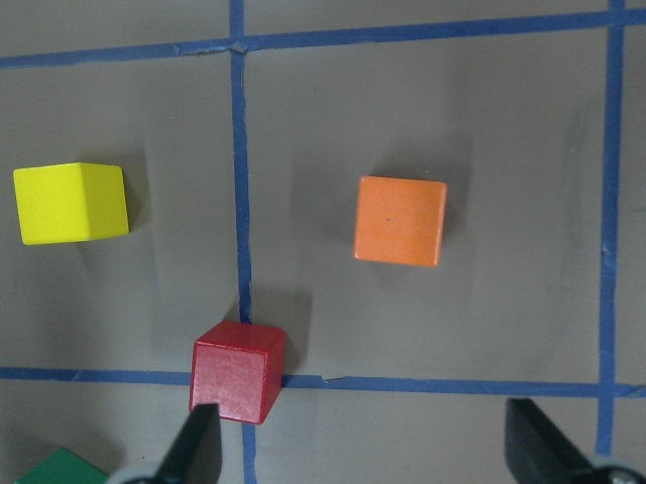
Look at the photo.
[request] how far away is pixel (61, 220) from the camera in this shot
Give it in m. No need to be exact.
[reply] 0.30 m
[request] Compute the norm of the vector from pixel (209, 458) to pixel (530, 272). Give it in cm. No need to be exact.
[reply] 25 cm
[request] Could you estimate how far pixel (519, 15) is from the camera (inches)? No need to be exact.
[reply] 12 in
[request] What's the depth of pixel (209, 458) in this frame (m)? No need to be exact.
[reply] 0.13 m
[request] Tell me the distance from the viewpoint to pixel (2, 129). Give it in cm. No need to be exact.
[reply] 35 cm
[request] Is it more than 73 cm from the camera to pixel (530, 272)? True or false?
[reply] False
